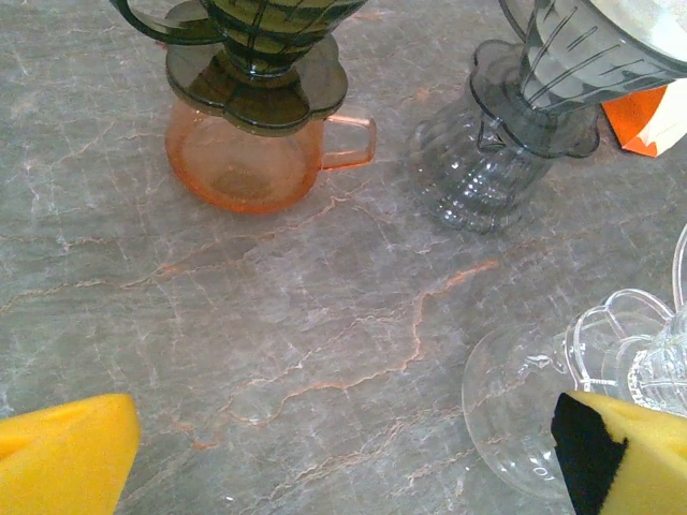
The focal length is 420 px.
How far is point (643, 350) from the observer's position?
20.0 centimetres

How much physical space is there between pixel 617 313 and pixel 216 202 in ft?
0.770

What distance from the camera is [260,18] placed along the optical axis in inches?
6.36

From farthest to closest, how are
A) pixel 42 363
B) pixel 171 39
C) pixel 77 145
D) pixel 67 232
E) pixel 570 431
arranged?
pixel 77 145 → pixel 67 232 → pixel 42 363 → pixel 171 39 → pixel 570 431

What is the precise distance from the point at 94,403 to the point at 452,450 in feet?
0.756

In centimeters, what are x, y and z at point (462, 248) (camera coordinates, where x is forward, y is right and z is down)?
(32.6, 9.6, -0.8)

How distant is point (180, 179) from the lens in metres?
0.268

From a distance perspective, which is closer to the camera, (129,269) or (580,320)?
(580,320)

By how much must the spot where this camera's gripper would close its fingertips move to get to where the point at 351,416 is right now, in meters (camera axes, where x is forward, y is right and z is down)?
(0.157, 0.007, 0.059)

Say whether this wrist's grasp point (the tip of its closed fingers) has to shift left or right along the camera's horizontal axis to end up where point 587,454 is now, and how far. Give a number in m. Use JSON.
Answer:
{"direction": "right", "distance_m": 0.047}

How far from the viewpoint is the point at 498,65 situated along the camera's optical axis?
259 millimetres

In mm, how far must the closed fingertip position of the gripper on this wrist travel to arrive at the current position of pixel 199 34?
166

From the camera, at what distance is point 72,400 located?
0.213 m

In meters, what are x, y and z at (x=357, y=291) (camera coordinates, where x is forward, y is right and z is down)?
(0.285, 0.013, 0.022)

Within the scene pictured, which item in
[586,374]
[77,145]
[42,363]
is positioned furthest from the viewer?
[77,145]

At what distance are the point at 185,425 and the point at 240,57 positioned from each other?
0.620ft

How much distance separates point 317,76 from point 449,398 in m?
0.211

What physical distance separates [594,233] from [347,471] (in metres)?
0.301

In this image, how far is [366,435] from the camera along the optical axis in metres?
0.249

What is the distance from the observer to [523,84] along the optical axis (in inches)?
9.64

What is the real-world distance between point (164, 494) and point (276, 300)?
0.385ft

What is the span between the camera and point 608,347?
199mm

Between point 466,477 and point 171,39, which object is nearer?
point 171,39

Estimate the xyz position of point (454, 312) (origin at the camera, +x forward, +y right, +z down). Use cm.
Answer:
(30.0, 8.3, 3.9)

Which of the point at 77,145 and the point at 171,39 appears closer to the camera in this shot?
the point at 171,39

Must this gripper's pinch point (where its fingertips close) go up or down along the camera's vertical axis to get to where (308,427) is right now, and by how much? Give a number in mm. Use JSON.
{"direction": "down", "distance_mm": 62}

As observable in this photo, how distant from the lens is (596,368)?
7.63 inches
